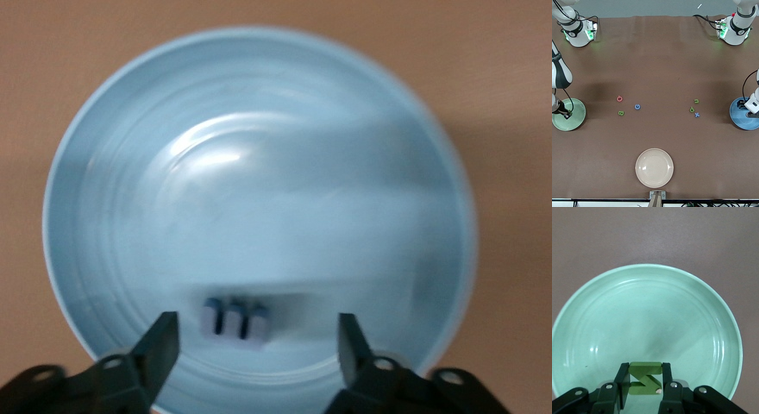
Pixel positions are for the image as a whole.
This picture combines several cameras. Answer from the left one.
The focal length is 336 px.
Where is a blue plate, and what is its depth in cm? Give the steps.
Position in the image: (112, 172)
Endpoints: (43, 221), (475, 221)
Span in the image = 475 − 43 = 432 px
Real span ≈ 21.5 cm
Distance from the camera = focal length × real span / span in the image = 336 × 21.5 / 432 = 16.7 cm
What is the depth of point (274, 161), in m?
0.17
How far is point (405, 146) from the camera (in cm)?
14.5
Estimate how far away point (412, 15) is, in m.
0.15
